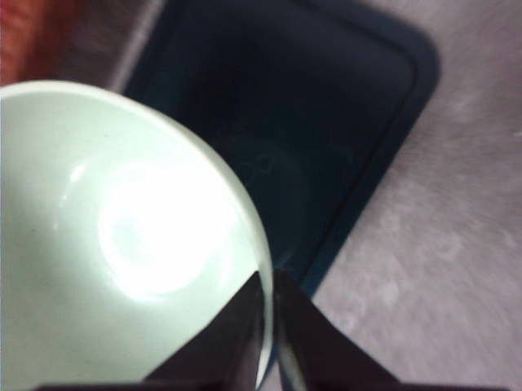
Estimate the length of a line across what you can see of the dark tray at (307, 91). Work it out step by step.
Real size ≈ 15.6 cm
Edge pixels: (151, 39), (382, 174)
Size in pixels = sqrt((382 - 151)^2 + (174 - 39)^2) = 268 px
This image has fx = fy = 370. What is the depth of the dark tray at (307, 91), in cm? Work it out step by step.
Depth = focal length * real size / size in pixels = 370 * 15.6 / 268 = 21.5 cm
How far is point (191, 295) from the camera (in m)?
0.164
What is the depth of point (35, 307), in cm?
15.4
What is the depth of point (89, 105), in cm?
12.5
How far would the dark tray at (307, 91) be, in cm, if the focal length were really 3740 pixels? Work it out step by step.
Depth = focal length * real size / size in pixels = 3740 * 15.6 / 268 = 217.7 cm
